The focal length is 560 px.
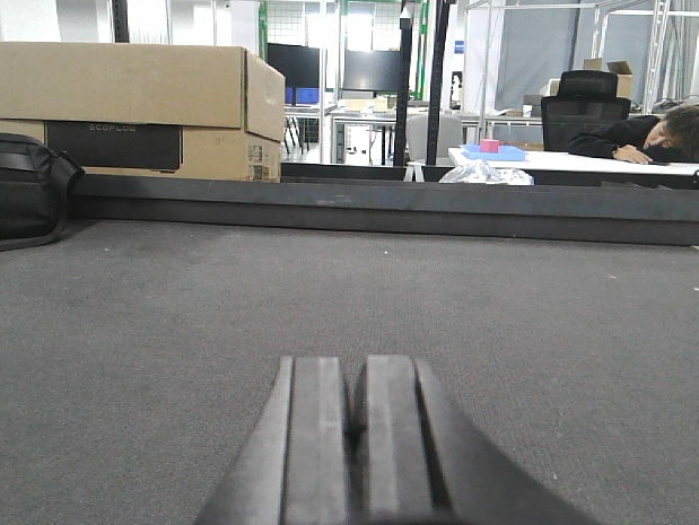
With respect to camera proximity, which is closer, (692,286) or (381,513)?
(381,513)

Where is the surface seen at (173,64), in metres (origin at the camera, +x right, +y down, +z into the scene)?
(-0.283, -0.318, 0.893)

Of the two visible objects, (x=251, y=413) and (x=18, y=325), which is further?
(x=18, y=325)

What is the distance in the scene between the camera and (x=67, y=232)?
87.3 centimetres

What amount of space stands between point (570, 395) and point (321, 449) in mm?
409

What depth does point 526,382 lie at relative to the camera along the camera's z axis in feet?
1.51

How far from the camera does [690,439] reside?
15.43 inches

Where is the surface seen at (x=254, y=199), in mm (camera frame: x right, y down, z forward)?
(-155, -103, 908)

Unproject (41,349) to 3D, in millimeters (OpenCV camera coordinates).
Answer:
(-270, 76, 496)

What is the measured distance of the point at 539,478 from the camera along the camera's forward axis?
1.187 feet

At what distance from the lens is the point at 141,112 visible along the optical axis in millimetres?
913

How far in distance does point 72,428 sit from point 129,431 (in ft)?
0.13

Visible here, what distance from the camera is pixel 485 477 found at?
0.08 metres

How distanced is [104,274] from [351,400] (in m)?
0.65

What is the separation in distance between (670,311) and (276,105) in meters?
0.74

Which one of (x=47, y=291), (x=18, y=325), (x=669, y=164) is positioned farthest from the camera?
(x=669, y=164)

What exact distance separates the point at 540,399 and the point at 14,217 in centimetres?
76.3

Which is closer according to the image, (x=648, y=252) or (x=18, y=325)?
(x=18, y=325)

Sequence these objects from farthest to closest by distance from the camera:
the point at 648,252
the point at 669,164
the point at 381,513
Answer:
1. the point at 669,164
2. the point at 648,252
3. the point at 381,513

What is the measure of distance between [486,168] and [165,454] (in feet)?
4.49

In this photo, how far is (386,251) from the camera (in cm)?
80.4

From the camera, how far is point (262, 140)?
100.4 centimetres

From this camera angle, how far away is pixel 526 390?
0.45m
